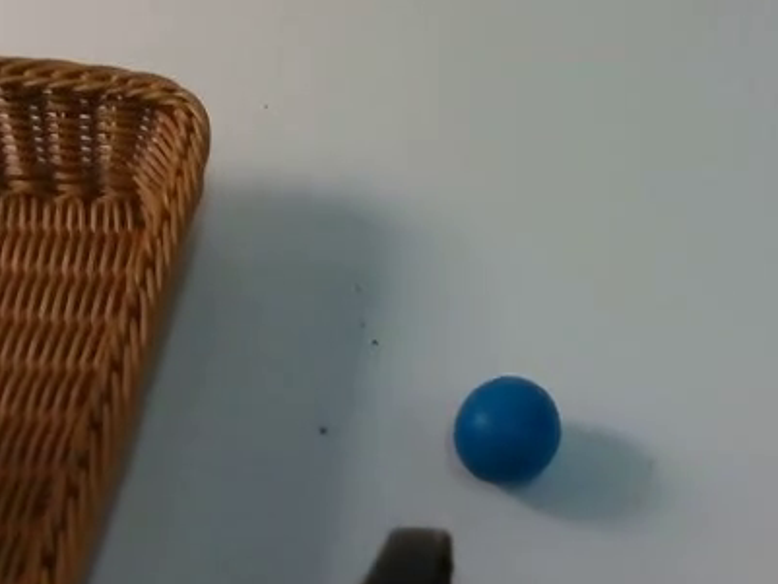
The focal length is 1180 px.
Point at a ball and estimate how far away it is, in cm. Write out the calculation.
Position in the image: (507, 429)
Opposite edges: (483, 479), (532, 380)
Size in the image = √((532 - 483)² + (479 - 380)²) = 110 px
Real size ≈ 4.4 cm
Depth = focal length · real size / size in the image = 1180 · 4.4 / 110 = 47.2 cm
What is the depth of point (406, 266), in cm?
55.3
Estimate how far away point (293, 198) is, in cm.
57.5
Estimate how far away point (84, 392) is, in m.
0.499
